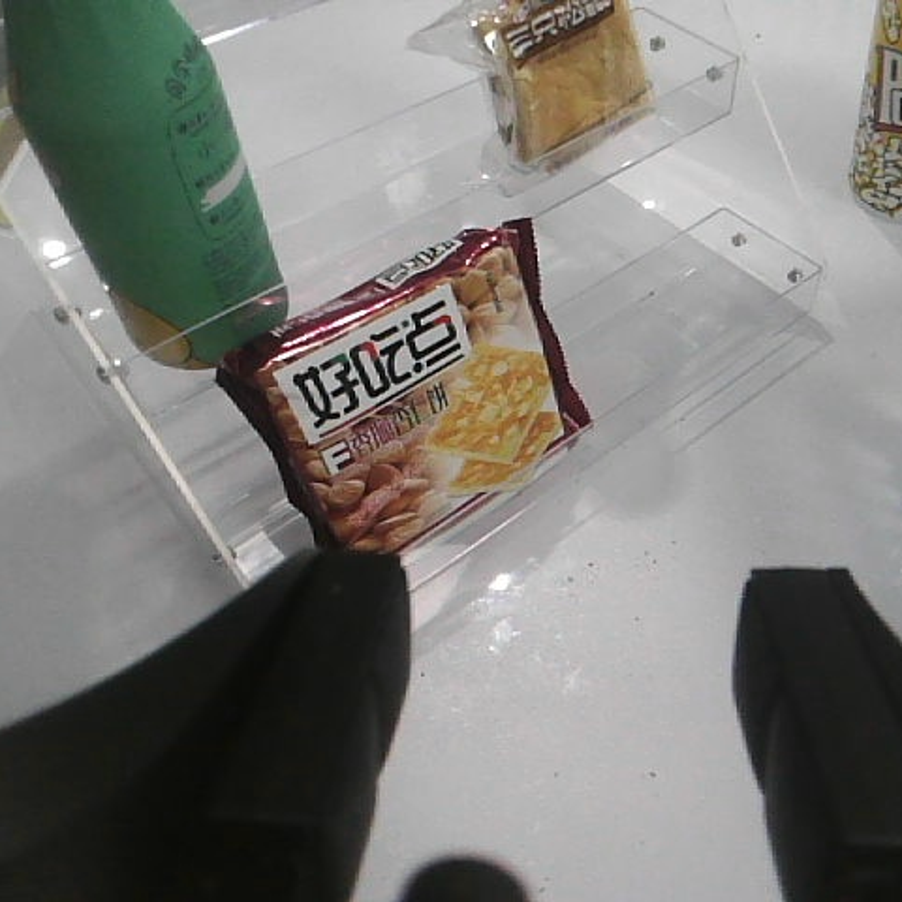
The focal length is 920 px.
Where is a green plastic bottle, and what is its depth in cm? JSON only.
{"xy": [115, 85], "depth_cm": 29.0}
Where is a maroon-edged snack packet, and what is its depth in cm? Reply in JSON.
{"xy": [410, 399], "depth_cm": 38.0}
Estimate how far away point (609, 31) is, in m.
0.44
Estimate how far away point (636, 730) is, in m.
0.38
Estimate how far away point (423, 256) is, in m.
0.39
